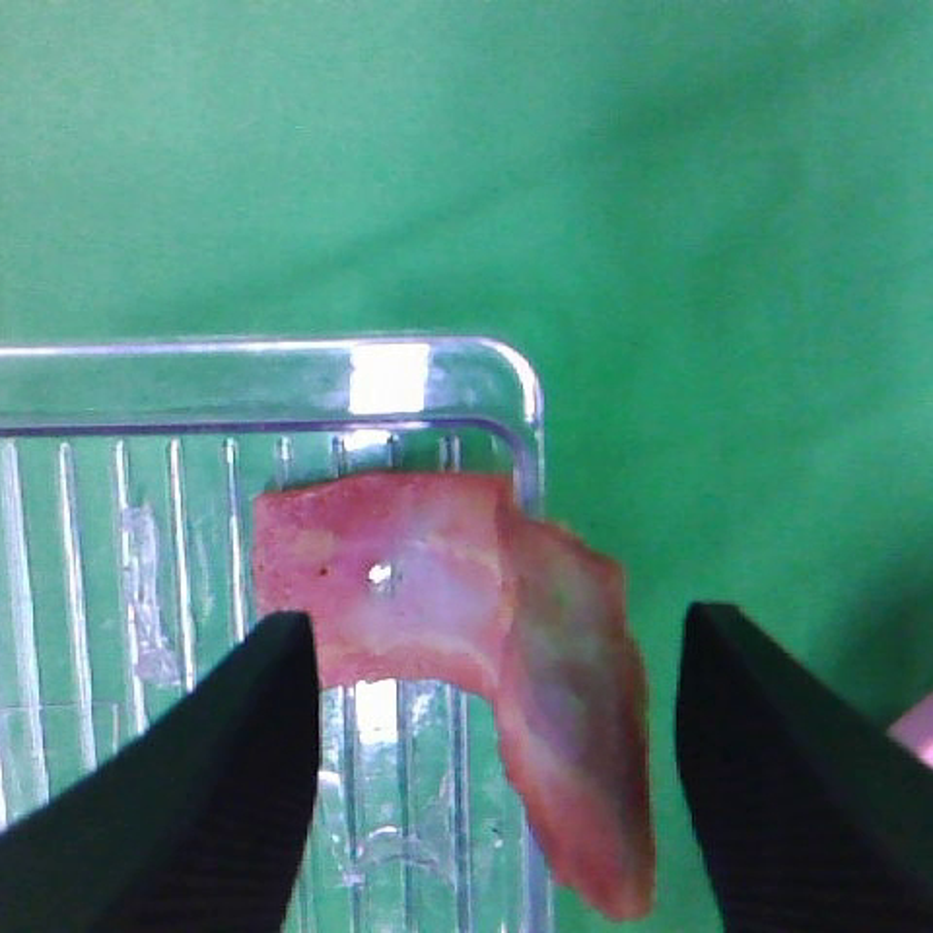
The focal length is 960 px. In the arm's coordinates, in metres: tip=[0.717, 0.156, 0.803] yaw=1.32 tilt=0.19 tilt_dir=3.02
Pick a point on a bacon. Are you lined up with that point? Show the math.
Bacon: pixel (422, 574)
Spot straight below the gripper: (495, 538)
Gap right in the picture ≈ -0.015 m
Gap up in the picture ≈ -0.011 m
Picture right, in the arm's axes = (cos(yaw), sin(yaw)) = (cos(1.32), sin(1.32)) = (0.248, 0.969)
Picture up, in the arm's axes = (-sin(yaw), cos(yaw)) = (-0.969, 0.248)
Move = gap right * picture right + gap up * picture up = -0.015 * (0.248, 0.969) + (-0.011) * (-0.969, 0.248) = (0.007, -0.017) m
Target = tip + move = (0.717, 0.156) + (0.007, -0.017) = (0.724, 0.139) m
Distance to move = sqrt(0.007^2 + (-0.017)^2) = 0.018 m
Lined up (within 0.02 m)? 0.018 < 0.02, so yes
